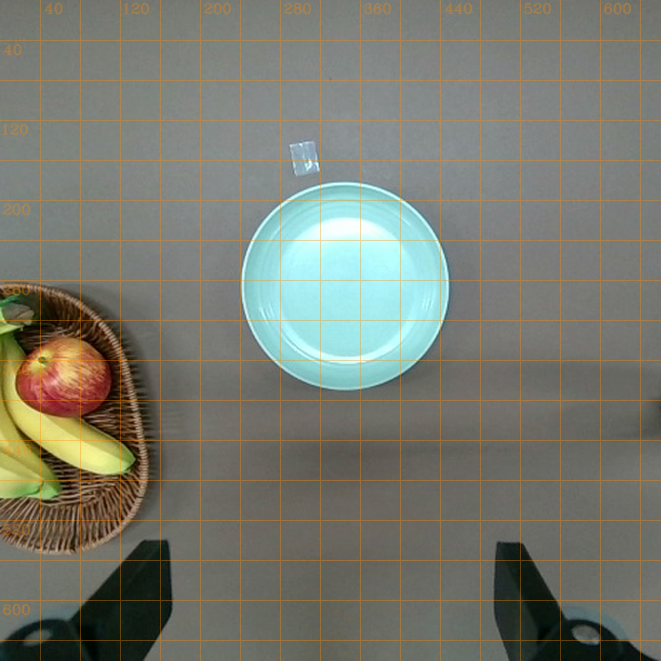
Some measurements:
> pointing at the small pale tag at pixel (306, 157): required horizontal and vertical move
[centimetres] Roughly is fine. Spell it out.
five centimetres left and twenty-one centimetres up
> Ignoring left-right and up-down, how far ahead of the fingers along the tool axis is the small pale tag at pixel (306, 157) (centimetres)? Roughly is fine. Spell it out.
thirty-eight centimetres
